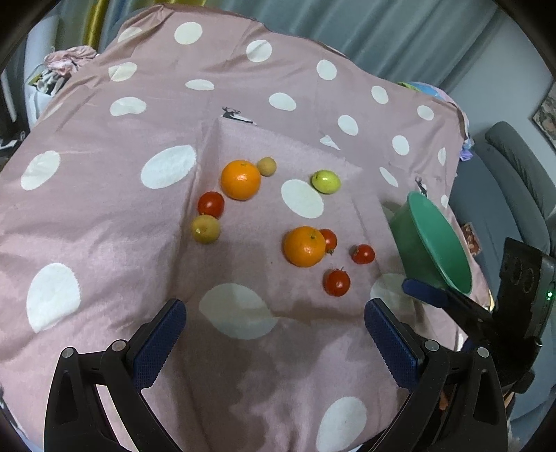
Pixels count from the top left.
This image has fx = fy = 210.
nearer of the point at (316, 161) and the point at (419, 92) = point at (316, 161)
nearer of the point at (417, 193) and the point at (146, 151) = point at (146, 151)
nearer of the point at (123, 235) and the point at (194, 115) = point at (123, 235)
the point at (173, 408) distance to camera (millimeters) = 98
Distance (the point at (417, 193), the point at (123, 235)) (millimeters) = 439
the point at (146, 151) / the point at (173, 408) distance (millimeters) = 270
